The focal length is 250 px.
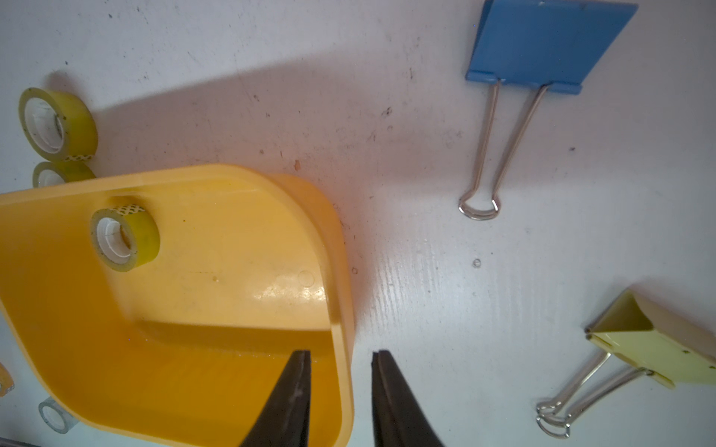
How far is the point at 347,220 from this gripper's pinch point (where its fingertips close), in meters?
0.090

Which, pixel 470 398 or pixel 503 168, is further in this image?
pixel 470 398

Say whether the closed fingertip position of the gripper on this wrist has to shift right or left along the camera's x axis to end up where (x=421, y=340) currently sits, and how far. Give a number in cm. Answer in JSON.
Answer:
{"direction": "right", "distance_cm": 5.2}

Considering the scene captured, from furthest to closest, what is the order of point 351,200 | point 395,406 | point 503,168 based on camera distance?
1. point 351,200
2. point 503,168
3. point 395,406

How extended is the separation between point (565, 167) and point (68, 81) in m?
0.343

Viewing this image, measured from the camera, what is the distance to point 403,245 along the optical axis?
0.539 feet

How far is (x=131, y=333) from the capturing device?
0.238 metres

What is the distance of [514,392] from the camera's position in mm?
174

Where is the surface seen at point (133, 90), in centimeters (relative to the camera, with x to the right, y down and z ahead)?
(-15.5, -8.9, 18.0)

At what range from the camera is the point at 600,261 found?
14.0cm

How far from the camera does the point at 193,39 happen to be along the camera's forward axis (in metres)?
0.161

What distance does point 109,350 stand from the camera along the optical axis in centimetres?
22.3

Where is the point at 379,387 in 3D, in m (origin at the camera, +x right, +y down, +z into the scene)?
(0.010, 0.050, 0.082)

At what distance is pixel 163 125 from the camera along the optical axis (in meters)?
0.182

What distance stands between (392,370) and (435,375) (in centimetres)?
13.0

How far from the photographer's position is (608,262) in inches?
5.50

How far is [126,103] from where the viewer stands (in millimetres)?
185

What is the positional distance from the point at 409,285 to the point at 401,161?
0.255 ft

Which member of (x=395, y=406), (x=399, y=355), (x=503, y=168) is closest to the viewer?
(x=395, y=406)

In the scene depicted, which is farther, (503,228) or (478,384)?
(478,384)

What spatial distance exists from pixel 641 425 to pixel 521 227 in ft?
0.481

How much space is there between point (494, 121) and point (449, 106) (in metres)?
0.025

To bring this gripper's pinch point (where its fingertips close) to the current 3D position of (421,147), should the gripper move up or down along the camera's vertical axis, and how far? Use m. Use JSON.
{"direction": "up", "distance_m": 0.092}

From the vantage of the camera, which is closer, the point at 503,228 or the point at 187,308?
the point at 503,228

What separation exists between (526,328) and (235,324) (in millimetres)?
218

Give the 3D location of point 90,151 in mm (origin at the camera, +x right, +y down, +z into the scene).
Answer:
(-205, -53, 199)

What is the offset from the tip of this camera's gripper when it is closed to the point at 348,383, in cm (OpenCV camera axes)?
(-0.1, 2.2, 2.5)
